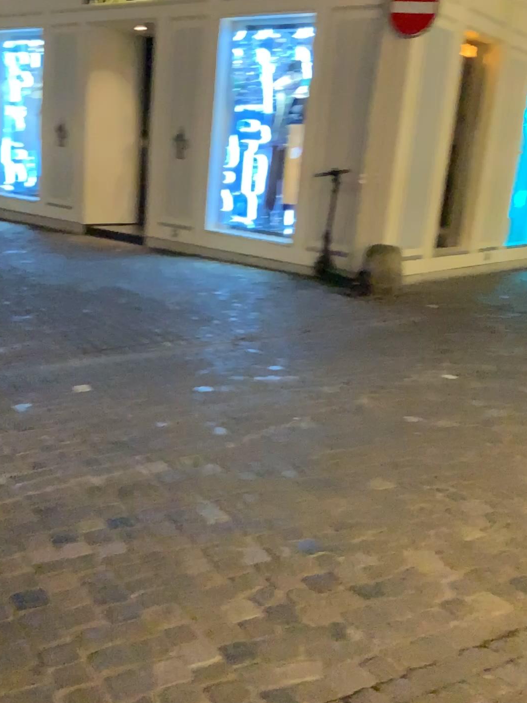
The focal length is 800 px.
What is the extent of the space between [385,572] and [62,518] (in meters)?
1.14

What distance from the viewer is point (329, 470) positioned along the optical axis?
3512mm

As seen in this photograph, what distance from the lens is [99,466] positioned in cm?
332

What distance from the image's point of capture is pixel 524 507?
131 inches

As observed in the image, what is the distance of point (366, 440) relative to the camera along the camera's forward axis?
12.8ft

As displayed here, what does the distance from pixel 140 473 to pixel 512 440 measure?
1936mm

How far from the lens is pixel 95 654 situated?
7.00ft

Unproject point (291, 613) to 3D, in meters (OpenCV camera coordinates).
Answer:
(0.08, 0.79, 2.42)

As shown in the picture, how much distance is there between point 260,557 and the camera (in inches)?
107

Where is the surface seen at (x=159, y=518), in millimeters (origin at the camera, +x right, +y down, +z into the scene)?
(-380, 615, 2917)

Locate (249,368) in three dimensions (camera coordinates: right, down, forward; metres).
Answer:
(-0.08, 0.11, 4.96)

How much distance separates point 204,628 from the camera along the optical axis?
7.55 feet

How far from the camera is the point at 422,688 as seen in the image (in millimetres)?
2133

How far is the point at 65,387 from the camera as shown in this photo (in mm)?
4312
